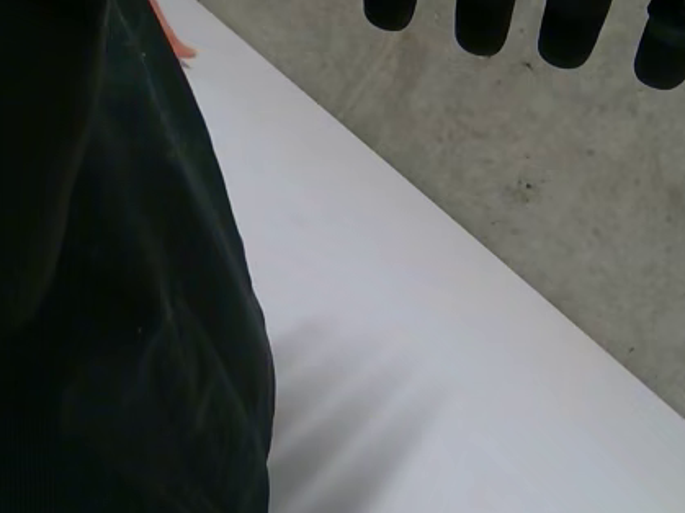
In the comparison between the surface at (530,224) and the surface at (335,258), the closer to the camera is the surface at (335,258).
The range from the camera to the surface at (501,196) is 0.67 m.
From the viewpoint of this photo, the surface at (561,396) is 0.50 m away.
